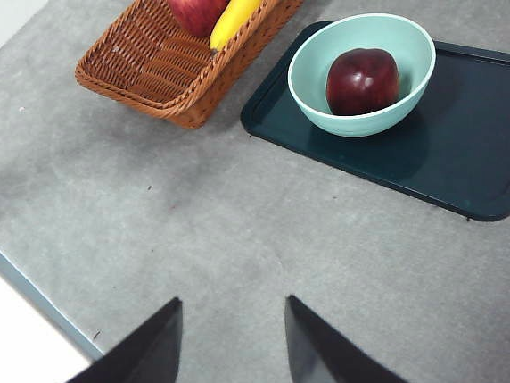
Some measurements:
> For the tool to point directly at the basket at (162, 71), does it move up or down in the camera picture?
Up in the wrist-cam view.
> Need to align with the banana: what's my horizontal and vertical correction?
That's 0.1 cm left and 10.9 cm up.
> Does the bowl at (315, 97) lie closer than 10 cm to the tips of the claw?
No.
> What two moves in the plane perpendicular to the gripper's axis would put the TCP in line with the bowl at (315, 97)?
It's 8.0 cm right and 3.6 cm up in the gripper's frame.
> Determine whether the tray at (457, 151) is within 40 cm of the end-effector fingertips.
Yes.
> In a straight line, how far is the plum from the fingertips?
Around 27.4 cm to the plum.
